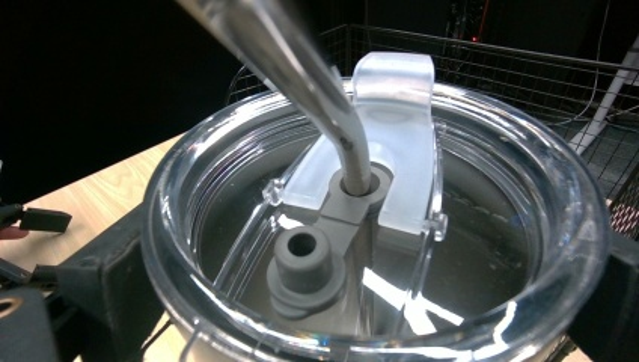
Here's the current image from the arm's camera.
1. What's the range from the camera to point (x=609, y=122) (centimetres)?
Maybe 159.5 centimetres.
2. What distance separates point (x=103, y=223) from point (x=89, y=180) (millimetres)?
Roughly 110 millimetres.
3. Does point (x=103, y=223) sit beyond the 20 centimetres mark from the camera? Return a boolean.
True
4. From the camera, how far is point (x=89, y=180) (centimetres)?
46.2 centimetres.
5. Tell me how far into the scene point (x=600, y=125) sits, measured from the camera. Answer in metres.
Roughly 1.589 metres.
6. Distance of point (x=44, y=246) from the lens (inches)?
The camera is 14.6 inches from point (x=44, y=246).
